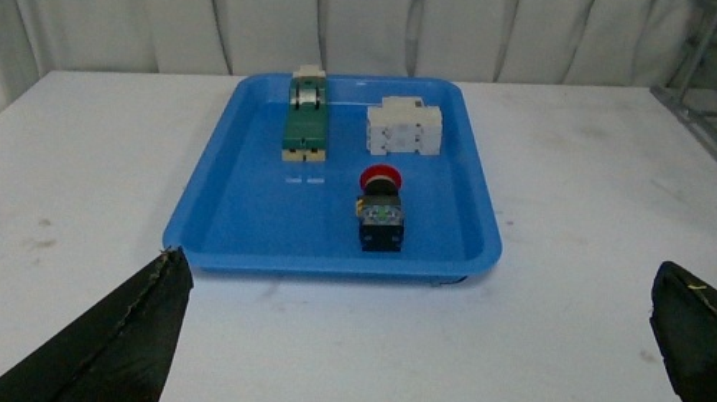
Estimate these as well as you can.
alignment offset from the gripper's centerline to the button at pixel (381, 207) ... right 0.9 centimeters; down 22.0 centimeters
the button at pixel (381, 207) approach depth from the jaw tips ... 30.5 centimeters
